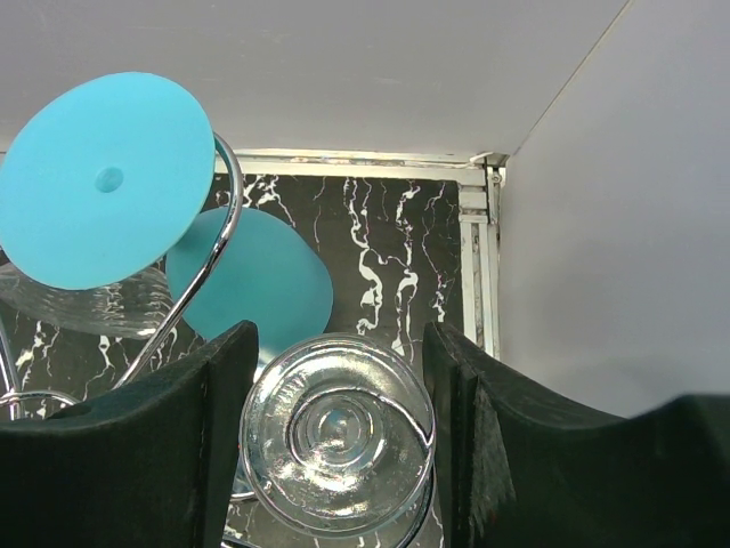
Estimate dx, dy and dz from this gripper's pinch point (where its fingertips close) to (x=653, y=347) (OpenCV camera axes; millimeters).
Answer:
(178, 24, 114)

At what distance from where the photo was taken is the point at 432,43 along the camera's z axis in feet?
1.23

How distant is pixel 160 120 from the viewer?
14.3 centimetres

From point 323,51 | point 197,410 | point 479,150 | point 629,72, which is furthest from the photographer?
point 479,150

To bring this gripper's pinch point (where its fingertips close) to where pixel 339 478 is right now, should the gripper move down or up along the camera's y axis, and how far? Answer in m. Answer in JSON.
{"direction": "down", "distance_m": 0.037}

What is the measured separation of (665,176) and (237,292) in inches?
9.98

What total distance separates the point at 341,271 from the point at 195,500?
408 mm

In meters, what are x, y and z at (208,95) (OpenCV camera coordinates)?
(-0.156, -0.181, 0.442)

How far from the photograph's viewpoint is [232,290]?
206 millimetres

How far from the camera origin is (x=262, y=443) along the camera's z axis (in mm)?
121

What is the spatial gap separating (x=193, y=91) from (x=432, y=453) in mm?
432

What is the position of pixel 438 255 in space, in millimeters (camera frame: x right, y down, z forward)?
(81, -26, 499)

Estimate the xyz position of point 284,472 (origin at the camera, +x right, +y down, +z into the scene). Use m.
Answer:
(-0.022, 0.052, 0.120)

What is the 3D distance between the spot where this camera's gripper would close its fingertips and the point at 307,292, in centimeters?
10.1

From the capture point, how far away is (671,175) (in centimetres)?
26.0

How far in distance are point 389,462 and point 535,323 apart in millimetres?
345

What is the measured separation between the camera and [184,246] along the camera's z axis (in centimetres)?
19.3

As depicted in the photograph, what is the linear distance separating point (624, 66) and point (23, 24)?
0.47 meters

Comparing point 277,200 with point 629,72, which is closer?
point 629,72

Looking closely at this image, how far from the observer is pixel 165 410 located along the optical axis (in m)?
0.07

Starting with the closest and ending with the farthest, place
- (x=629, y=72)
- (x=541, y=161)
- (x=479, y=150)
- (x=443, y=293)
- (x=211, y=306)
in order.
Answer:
1. (x=211, y=306)
2. (x=629, y=72)
3. (x=541, y=161)
4. (x=443, y=293)
5. (x=479, y=150)

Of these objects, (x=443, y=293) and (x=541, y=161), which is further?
(x=443, y=293)

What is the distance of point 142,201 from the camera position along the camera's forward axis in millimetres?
137

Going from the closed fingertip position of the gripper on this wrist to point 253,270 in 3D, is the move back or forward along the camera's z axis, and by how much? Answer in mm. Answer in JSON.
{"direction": "forward", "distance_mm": 61}

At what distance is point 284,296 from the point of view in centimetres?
22.8

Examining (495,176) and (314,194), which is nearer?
(314,194)

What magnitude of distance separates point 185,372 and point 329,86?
394 mm
